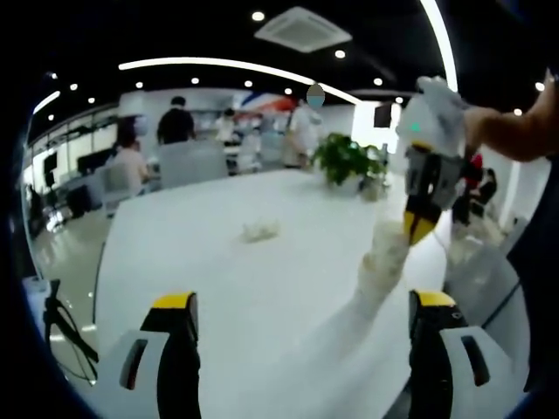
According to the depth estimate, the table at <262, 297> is 31.6 centimeters from the camera.
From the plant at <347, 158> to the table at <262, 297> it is 67.7 centimeters.
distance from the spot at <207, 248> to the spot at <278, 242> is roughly 19.0 centimeters
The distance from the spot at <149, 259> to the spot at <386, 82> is 537.3 centimeters.
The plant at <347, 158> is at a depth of 78.2 centimeters.
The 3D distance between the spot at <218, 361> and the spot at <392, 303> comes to 32.5 centimeters.
